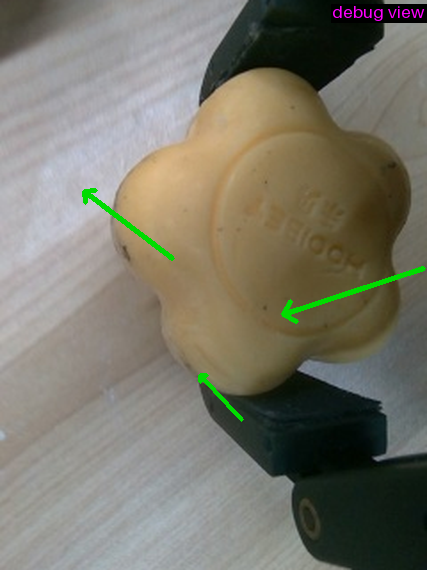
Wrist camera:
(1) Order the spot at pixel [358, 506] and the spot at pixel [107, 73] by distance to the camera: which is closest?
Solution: The spot at pixel [358, 506].
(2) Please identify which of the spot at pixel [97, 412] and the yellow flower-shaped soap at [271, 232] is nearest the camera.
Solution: The yellow flower-shaped soap at [271, 232].
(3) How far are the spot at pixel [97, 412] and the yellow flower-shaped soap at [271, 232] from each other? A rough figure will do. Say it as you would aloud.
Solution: Seven centimetres.
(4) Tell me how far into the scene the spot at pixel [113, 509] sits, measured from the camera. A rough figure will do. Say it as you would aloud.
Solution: Ten centimetres.
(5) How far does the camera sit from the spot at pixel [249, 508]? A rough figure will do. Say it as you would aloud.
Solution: Eleven centimetres.
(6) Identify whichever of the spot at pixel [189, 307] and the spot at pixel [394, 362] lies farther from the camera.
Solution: The spot at pixel [394, 362].
